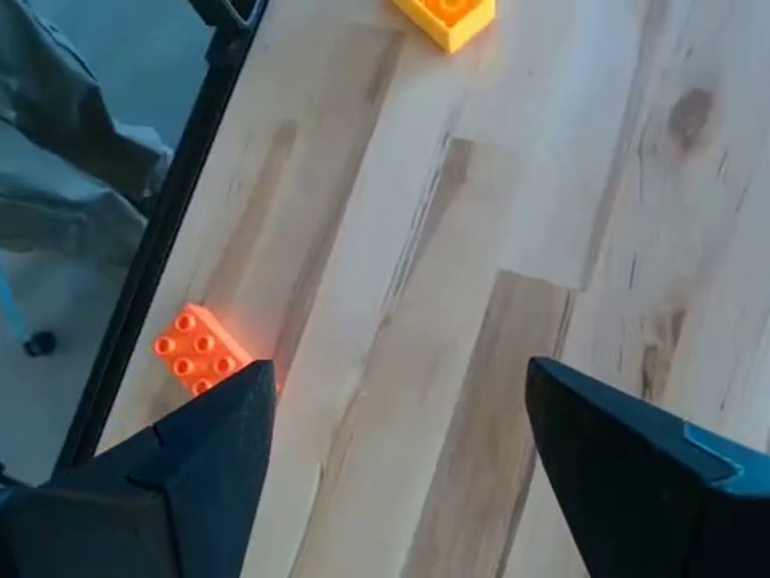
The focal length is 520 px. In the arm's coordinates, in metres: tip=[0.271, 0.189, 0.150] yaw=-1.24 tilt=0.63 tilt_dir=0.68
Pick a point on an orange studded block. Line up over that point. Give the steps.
Orange studded block: pixel (202, 354)
Where the gripper would land: (456, 396)
Offset right in the image ≈ -0.128 m
Offset up in the image ≈ 0.023 m
Image right, in the arm's axes = (cos(yaw), sin(yaw)) = (cos(-1.24), sin(-1.24)) = (0.325, -0.946)
Image up, in the arm's axes = (-sin(yaw), cos(yaw)) = (0.946, 0.325)
Move = offset right × image right + offset up × image up = -0.128 × (0.325, -0.946) + 0.023 × (0.946, 0.325) = (-0.020, 0.129) m
Target = tip + move = (0.271, 0.189) + (-0.020, 0.129) = (0.251, 0.318) m
Length of the move = √((-0.020)² + 0.129²) = 0.131 m
Already lined up (within 0.02 m)? 0.131 ≥ 0.02, so no
